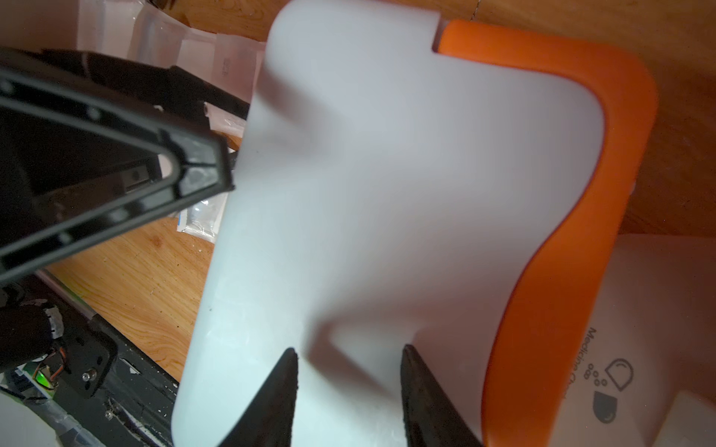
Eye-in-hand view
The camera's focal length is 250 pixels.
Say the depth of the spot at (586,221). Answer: Approx. 3 inches
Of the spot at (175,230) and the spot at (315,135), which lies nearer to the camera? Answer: The spot at (315,135)
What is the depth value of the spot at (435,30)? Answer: Approx. 4 inches
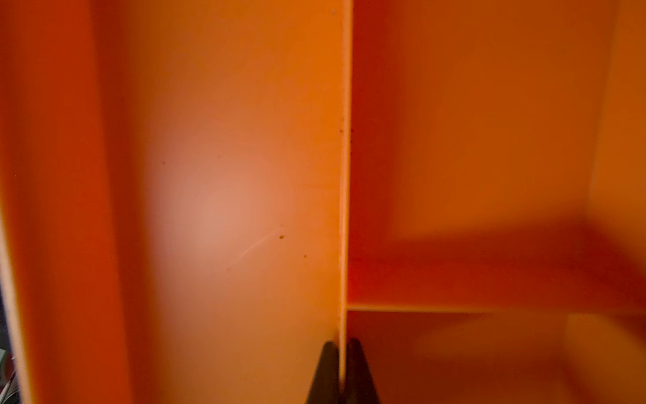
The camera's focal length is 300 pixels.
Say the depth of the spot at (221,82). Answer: Approx. 3 inches
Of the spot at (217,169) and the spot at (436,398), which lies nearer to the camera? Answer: The spot at (217,169)
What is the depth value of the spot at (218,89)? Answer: Approx. 3 inches
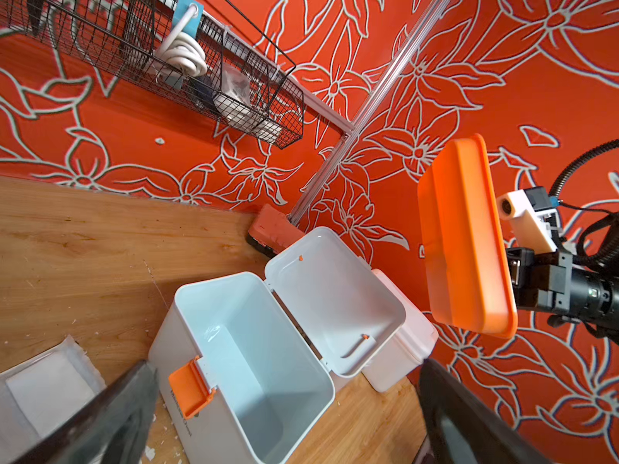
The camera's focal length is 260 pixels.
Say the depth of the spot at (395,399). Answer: Approx. 25 inches
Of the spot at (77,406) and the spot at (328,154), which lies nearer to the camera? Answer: The spot at (77,406)
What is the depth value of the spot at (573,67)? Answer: Approx. 24 inches
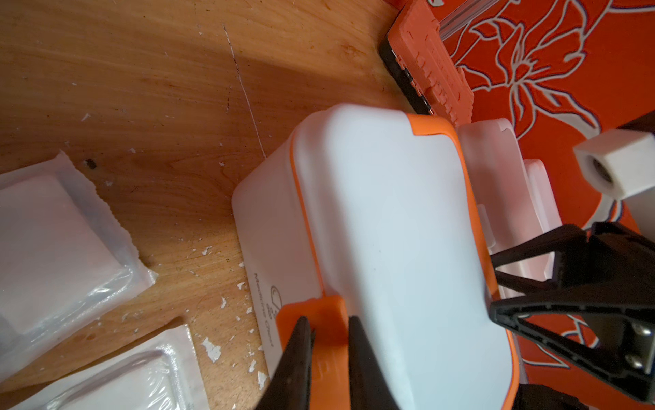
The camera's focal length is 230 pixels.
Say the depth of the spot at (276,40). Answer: Approx. 11 inches
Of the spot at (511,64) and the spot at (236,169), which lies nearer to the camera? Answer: The spot at (236,169)
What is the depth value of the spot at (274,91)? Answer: Approx. 11 inches
